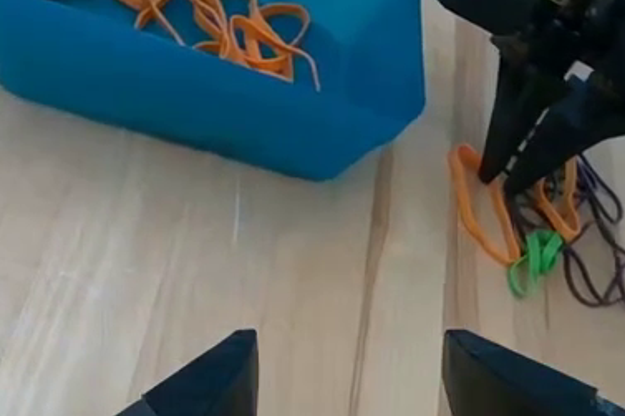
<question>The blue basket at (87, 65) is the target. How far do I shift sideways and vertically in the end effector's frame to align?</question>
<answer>9.3 centimeters left and 5.9 centimeters up</answer>
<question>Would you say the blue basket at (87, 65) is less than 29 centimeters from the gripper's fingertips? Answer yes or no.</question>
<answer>yes</answer>
